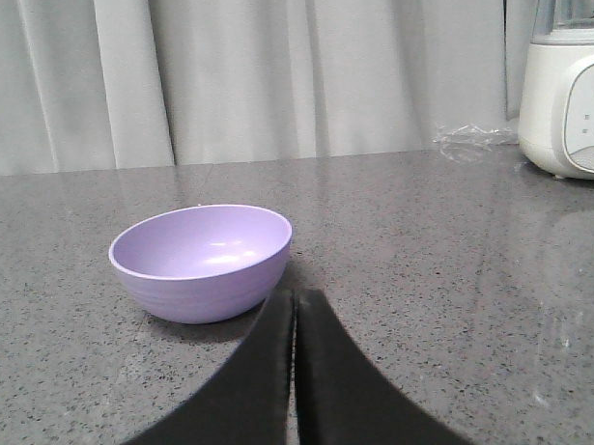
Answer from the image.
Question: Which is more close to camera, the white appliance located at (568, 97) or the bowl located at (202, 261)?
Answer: the bowl

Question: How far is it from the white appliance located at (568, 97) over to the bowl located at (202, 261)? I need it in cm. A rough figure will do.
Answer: 45 centimetres

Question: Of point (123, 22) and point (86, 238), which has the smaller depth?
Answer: point (86, 238)

